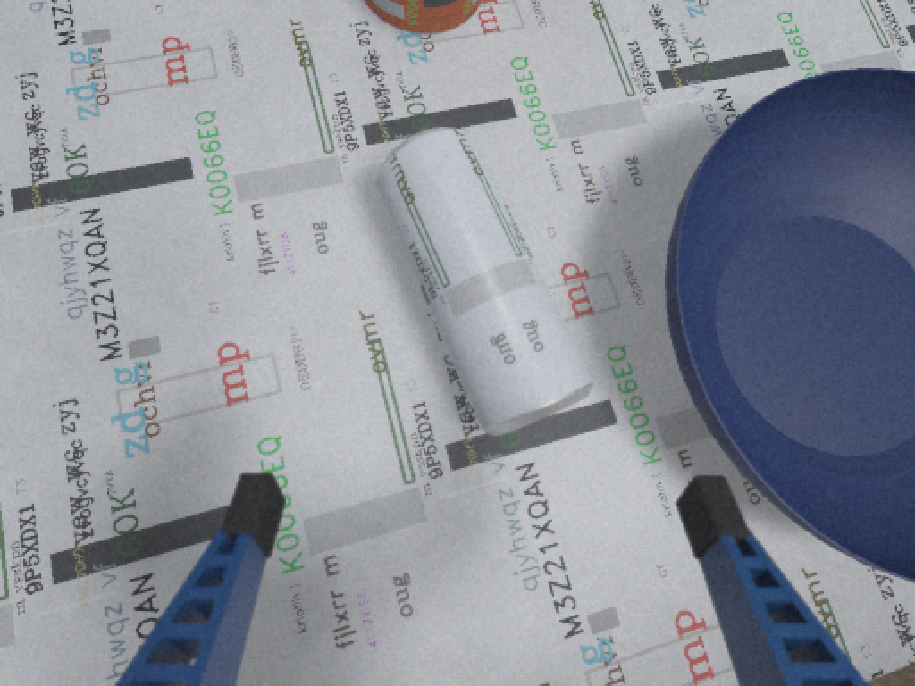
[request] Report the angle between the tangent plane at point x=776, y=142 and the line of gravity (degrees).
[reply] About 45°.
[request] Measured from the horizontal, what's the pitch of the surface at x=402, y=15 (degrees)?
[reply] About 90°.
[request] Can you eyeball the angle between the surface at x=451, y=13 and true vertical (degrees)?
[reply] About 0°.
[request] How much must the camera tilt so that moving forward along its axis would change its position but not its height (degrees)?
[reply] About 77°.
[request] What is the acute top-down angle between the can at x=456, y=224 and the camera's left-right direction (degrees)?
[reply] About 66°.
